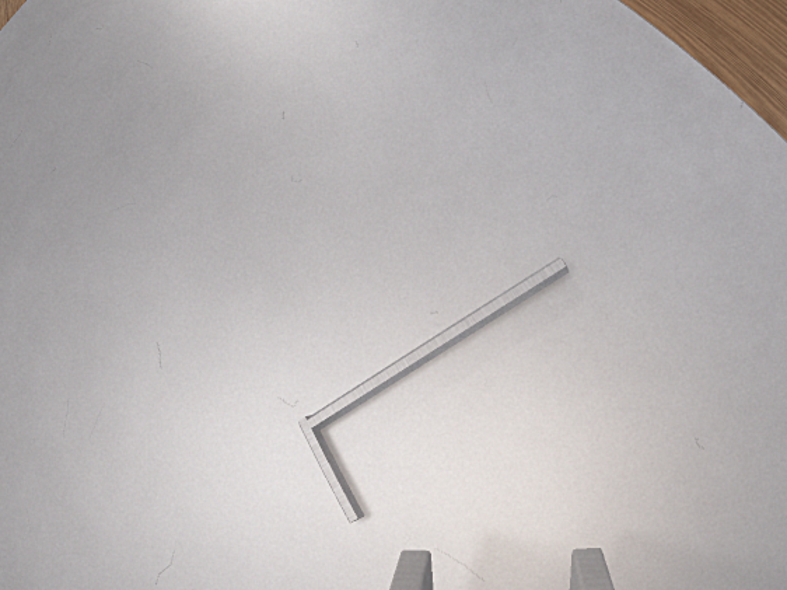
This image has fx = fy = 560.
Q1. quick check: the hex key left or right of the tool tip
Answer in a sentence.
A1. I'm going with left.

Q2. Horizontal and vertical move so the jaws point at the surface at (x=223, y=468)? Report lengths in millimetres. Tell me briefly.
A2. 71 mm left and 8 mm up in the gripper frame.

Q3. Would you say the surface at (x=144, y=484) is less than 40 mm from the gripper's fingertips? Answer yes or no.
A3. no

Q4. Which way, and how far, should the hand shift sideways to be centered on the surface at (x=356, y=513)? Report lengths in millimetres. Tell me briefly.
A4. Maybe 33 mm left.

